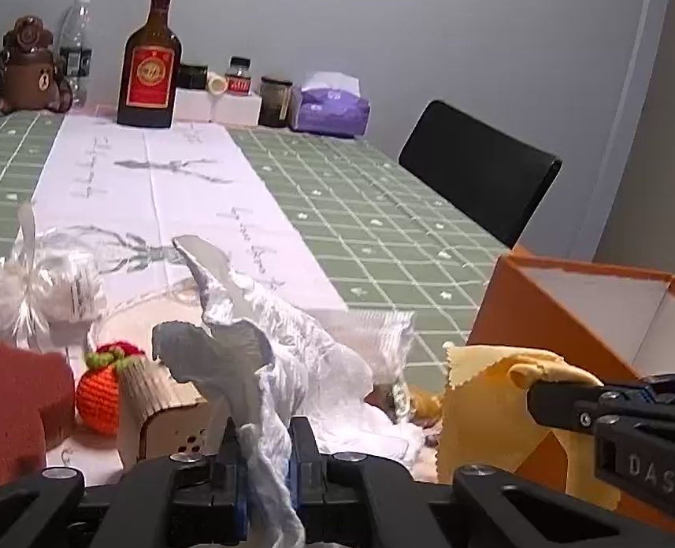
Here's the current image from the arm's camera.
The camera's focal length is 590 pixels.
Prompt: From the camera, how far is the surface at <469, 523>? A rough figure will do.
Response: approx. 9 cm

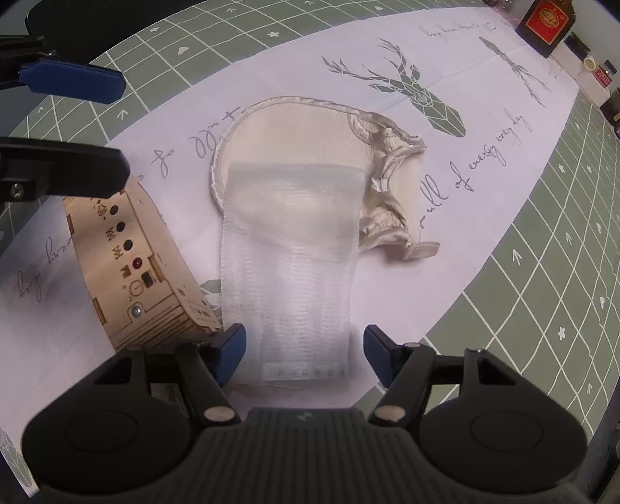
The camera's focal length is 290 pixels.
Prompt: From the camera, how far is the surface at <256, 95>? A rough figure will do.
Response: approx. 23 cm

